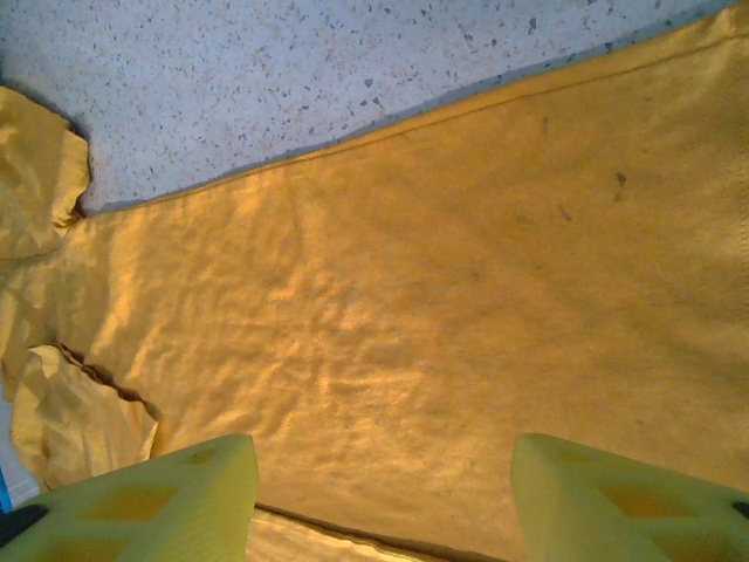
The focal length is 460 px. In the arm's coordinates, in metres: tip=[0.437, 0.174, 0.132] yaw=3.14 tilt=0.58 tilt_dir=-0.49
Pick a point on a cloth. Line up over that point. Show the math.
Cloth: at (513, 262)
Going straight down, the gripper lands at: (522, 318)
Offset right in the image ≈ -0.005 m
Offset up in the image ≈ 0.024 m
Image right, in the arm's axes = (cos(yaw), sin(yaw)) = (cos(3.14), sin(3.14)) = (-1.000, 0.002)
Image up, in the arm's axes = (-sin(yaw), cos(yaw)) = (-0.002, -1.000)
Move = offset right × image right + offset up × image up = -0.005 × (-1.000, 0.002) + 0.024 × (-0.002, -1.000) = (0.005, -0.024) m
Goal = tip + move = (0.437, 0.174) + (0.005, -0.024) = (0.442, 0.150) m
Length of the move = √(0.005² + (-0.024)²) = 0.025 m
Lined up before the move (within 0.02 m)? 0.025 ≥ 0.02, so no
